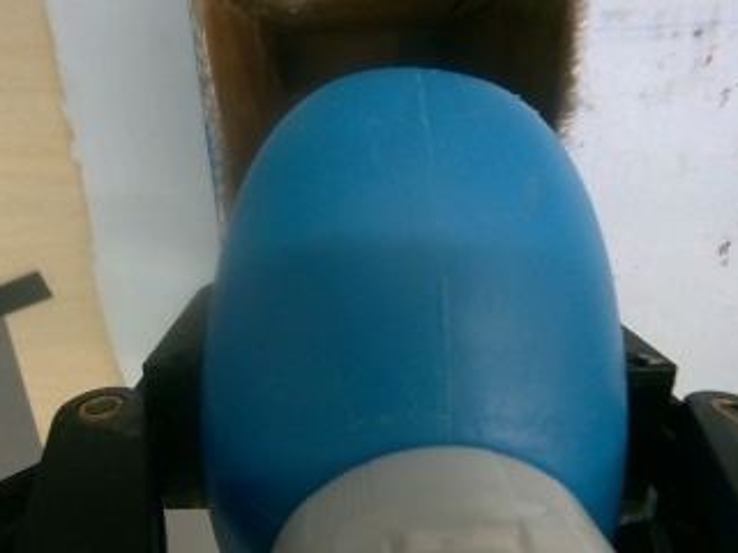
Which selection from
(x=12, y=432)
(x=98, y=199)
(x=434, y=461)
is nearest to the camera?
(x=434, y=461)

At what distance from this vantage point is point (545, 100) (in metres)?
0.153

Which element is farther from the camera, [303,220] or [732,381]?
[732,381]

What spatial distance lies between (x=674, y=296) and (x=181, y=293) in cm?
33.6

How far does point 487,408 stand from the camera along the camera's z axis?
6.2cm

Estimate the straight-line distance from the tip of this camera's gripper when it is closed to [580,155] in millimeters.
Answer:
255

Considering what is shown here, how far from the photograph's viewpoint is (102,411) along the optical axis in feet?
0.229

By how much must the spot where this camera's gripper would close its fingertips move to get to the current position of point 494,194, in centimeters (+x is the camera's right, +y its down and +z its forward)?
(1.6, -1.9, -4.2)

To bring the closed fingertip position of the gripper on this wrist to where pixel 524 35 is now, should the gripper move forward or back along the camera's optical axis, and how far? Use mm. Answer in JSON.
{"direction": "forward", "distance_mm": 55}

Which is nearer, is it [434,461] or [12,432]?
[434,461]

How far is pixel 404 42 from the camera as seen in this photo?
0.288m

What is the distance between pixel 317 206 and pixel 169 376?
3.4cm

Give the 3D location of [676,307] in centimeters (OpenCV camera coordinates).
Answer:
(21.0, 2.1, 35.6)

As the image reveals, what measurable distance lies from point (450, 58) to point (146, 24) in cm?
17.5

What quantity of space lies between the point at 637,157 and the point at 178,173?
287mm

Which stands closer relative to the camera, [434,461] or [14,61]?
[434,461]

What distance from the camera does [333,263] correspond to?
0.221 feet

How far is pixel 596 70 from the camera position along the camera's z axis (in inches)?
11.91

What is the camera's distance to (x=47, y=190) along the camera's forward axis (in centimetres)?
31.4

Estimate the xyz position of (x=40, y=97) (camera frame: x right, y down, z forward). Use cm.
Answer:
(-20.4, -11.1, 29.5)

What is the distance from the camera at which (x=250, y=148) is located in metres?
0.175

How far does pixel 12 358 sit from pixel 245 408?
1.240 meters

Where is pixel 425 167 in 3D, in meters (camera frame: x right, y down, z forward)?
(0.008, -0.016, 0.073)

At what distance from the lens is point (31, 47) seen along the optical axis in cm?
28.5

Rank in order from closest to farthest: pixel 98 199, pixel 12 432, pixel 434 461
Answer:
pixel 434 461 → pixel 98 199 → pixel 12 432

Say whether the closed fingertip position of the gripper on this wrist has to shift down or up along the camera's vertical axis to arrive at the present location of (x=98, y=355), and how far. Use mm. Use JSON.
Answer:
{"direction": "down", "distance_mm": 51}

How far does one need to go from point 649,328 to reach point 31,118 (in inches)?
17.04
